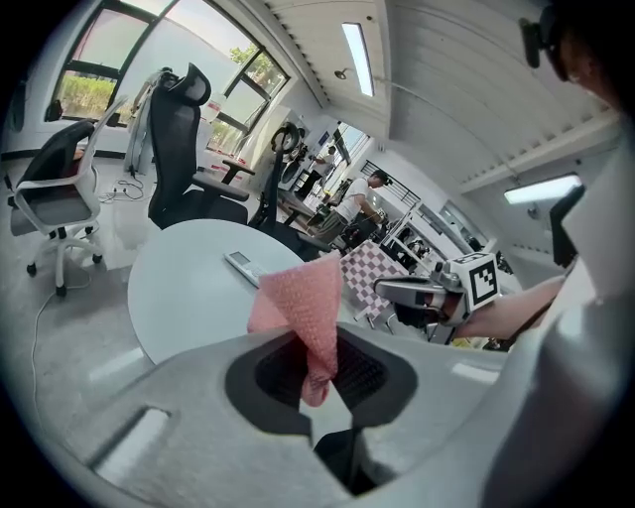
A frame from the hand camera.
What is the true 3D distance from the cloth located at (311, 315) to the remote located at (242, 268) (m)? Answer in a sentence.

From the cloth located at (311, 315) to the remote located at (242, 268) it is 0.296 m.

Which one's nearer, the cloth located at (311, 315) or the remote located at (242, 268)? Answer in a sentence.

Between the cloth located at (311, 315) and the remote located at (242, 268), the lens is nearest to the cloth.

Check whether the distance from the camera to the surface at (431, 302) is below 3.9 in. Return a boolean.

false

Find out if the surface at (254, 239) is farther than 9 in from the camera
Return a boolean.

true

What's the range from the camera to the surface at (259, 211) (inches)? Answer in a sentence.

The camera is separated from the surface at (259, 211) by 35.7 in.

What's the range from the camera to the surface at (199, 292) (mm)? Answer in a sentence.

The distance between the lens and the surface at (199, 292) is 225 mm.

